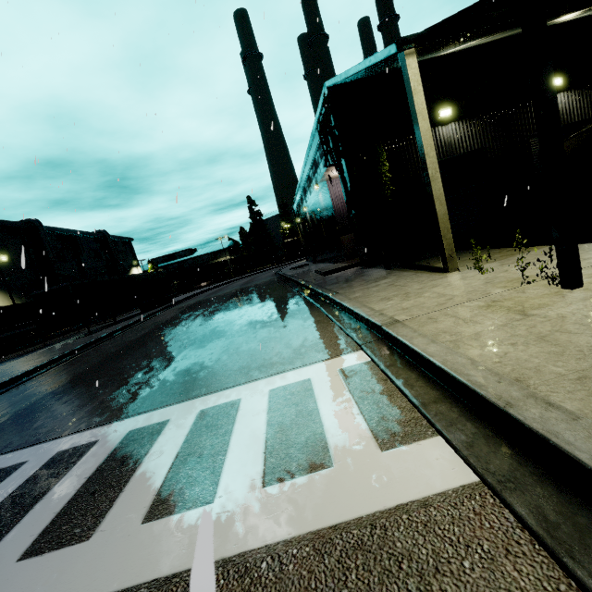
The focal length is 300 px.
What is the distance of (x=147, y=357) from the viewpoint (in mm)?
8930

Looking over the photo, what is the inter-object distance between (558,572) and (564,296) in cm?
374

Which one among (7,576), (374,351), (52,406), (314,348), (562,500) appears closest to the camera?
(562,500)

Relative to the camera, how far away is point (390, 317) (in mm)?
5105

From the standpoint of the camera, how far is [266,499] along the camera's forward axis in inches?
92.6

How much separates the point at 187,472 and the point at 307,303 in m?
7.63

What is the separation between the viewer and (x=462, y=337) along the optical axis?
3648 millimetres

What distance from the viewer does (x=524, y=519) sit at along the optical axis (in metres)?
1.64

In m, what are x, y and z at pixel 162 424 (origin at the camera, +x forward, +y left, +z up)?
(4.21, 1.90, -1.82)

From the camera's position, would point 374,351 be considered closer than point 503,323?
No

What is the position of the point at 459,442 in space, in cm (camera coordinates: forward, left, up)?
(229, -126, -113)

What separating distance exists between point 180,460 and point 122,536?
85 centimetres

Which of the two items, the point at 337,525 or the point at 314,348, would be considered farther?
the point at 314,348

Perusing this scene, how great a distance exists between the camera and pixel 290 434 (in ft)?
10.2

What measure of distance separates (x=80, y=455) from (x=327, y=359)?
3701mm

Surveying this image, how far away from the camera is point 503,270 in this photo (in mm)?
6227

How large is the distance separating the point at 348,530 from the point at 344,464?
1.91ft

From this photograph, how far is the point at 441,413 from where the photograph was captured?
8.79 ft

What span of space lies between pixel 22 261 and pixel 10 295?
1632 inches

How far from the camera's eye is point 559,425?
191 cm

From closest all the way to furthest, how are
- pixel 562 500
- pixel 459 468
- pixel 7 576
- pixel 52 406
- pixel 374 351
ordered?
1. pixel 562 500
2. pixel 459 468
3. pixel 7 576
4. pixel 374 351
5. pixel 52 406

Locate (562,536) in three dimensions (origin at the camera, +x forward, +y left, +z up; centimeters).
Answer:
(150, -135, -122)

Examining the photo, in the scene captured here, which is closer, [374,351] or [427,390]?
[427,390]
